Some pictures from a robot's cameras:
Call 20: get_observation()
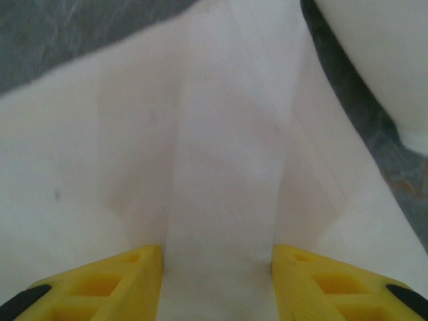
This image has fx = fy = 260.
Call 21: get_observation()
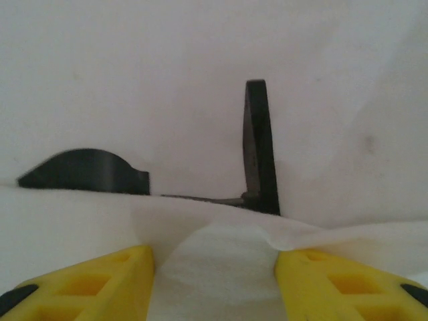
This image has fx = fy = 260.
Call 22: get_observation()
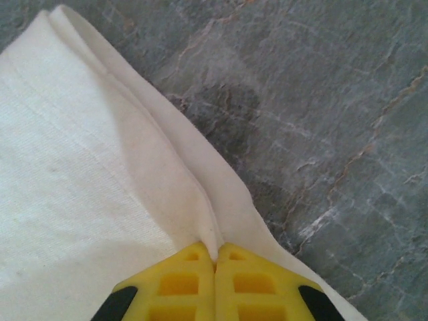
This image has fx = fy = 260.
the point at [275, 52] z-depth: 8.8 centimeters.
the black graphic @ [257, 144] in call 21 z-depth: 8.4 centimeters.
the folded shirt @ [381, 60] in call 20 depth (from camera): 7.4 centimeters.
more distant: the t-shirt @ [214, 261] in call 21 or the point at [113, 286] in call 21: The t-shirt @ [214, 261] in call 21.
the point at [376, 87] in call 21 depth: 8.4 centimeters.
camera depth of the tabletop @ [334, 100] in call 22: 9.1 centimeters.
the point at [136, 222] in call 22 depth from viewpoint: 9.3 centimeters.
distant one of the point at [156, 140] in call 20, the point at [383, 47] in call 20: The point at [156, 140] in call 20.
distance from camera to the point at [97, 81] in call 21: 9.3 centimeters.
